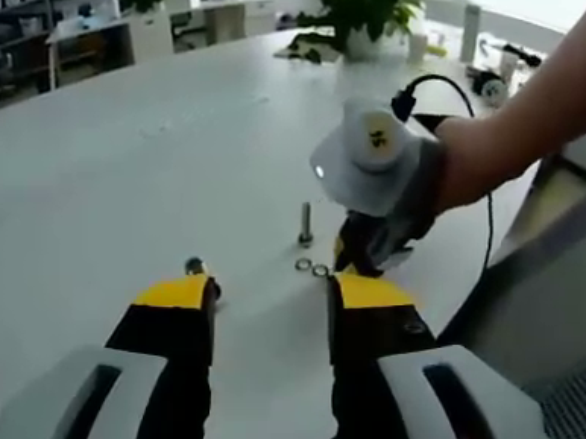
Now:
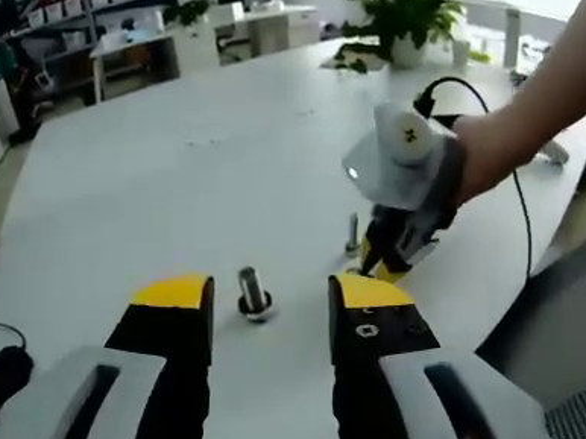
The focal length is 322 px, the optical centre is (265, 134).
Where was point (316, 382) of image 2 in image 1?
[274, 374]
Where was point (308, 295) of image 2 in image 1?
[261, 285]
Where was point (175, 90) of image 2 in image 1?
[130, 78]
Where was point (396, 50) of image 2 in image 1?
[352, 42]
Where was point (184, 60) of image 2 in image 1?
[138, 46]
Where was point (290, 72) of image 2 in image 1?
[244, 60]
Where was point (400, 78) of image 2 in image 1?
[354, 69]
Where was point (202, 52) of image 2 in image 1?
[157, 39]
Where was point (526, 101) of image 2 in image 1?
moved
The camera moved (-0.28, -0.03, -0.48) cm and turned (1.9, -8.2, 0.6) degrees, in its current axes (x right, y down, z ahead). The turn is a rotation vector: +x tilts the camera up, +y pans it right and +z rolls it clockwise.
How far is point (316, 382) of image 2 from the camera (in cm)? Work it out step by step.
In image 1: (274, 374)
Lens distortion: too large to triangulate
Depth ≈ 22.1 cm
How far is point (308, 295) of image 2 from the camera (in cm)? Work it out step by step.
In image 1: (261, 285)
Lens distortion: too large to triangulate
Depth ≈ 31.3 cm
